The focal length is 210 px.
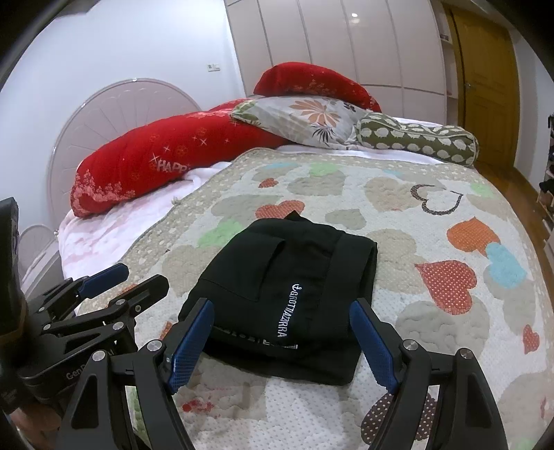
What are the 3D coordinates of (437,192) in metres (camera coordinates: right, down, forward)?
(0.327, -0.108, 0.341)

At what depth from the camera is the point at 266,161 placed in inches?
23.79

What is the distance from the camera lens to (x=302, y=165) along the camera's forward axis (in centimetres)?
51.6

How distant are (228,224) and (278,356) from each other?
276mm

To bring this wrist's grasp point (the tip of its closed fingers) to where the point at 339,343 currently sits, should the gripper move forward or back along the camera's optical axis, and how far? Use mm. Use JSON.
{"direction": "forward", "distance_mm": 41}

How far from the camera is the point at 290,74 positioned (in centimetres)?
58.9

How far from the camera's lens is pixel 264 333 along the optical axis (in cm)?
18.0

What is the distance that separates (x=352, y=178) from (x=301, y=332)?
0.366 meters

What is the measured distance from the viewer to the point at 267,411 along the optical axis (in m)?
0.151

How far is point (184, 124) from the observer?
615mm

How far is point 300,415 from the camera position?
5.68 inches

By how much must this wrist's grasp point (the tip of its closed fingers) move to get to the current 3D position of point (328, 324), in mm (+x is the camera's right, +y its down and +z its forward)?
(43, 33, 47)

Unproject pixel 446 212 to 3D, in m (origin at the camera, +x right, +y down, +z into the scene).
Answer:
(0.307, -0.060, 0.297)

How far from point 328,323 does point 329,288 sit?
0.037 m

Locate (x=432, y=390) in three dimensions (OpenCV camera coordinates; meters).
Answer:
(0.147, 0.138, 0.127)

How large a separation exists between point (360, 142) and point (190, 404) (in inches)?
29.63

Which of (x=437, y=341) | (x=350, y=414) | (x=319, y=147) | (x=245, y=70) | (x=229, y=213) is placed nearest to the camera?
(x=350, y=414)

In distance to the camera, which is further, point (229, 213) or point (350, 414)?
point (229, 213)

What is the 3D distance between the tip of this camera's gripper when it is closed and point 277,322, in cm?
6.5

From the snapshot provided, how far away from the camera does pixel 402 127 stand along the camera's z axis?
0.517m

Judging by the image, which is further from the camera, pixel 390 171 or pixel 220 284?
pixel 390 171

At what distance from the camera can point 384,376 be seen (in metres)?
0.066

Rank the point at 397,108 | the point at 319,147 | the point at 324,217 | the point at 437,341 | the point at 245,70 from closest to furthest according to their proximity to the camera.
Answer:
the point at 437,341 → the point at 324,217 → the point at 319,147 → the point at 397,108 → the point at 245,70

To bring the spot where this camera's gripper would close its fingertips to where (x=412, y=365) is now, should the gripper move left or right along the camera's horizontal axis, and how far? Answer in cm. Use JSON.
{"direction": "right", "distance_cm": 5.0}

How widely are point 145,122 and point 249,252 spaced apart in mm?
1563

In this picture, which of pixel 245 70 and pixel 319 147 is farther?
pixel 245 70

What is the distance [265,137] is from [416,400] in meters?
0.774
